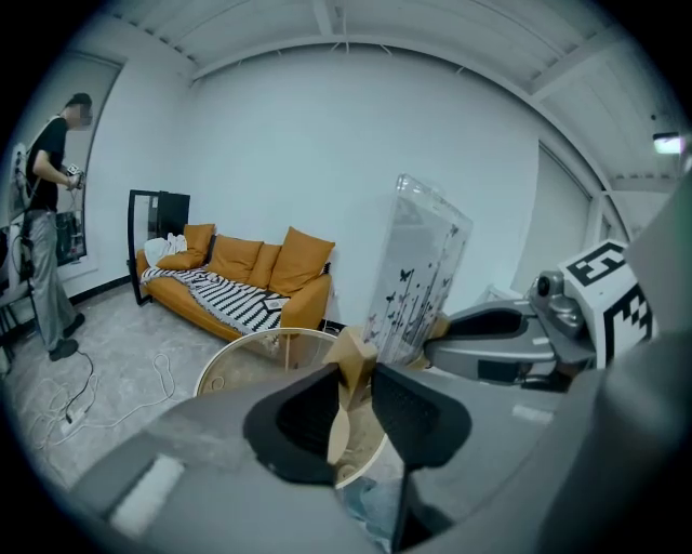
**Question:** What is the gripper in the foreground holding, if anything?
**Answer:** A light tan, wooden-looking object

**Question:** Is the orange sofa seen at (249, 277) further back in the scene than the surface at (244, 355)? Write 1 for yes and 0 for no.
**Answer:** 1

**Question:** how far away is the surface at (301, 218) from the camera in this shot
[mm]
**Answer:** 1169 millimetres

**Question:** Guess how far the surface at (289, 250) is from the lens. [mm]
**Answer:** 1116 millimetres

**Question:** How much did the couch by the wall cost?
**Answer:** I can't tell what the couch cost from a photo.

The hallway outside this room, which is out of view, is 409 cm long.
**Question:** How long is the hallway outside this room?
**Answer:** The hallway is 409 cm long.

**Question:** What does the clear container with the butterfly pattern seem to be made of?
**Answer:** It seems to be made of clear plastic.

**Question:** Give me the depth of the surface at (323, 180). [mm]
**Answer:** 1074 millimetres

